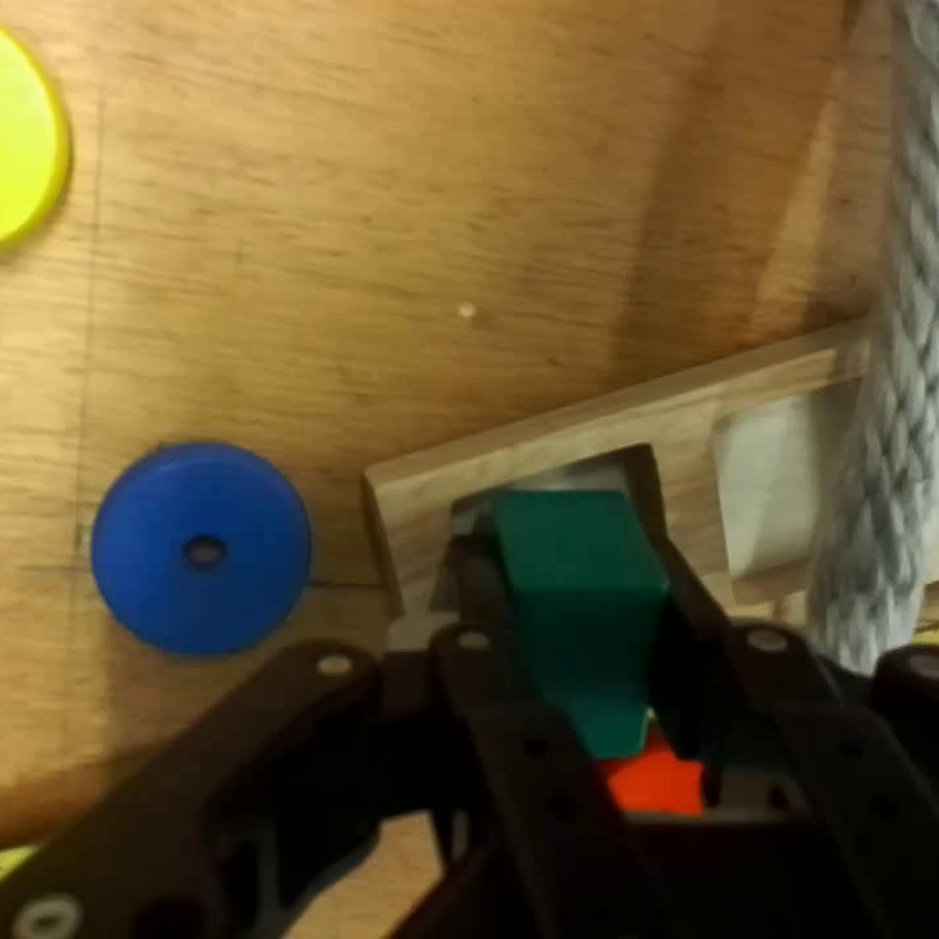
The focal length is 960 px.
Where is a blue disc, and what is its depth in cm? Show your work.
Location: (200, 526)
Edges: (91, 548), (309, 548)
Apparent size = 309 - 91 = 218 px
Actual size ~ 3.6 cm
Distance = focal length * actual size / apparent size = 960 * 3.6 / 218 = 15.9 cm
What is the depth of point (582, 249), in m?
0.169
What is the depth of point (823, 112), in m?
0.170
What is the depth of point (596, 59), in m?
0.160
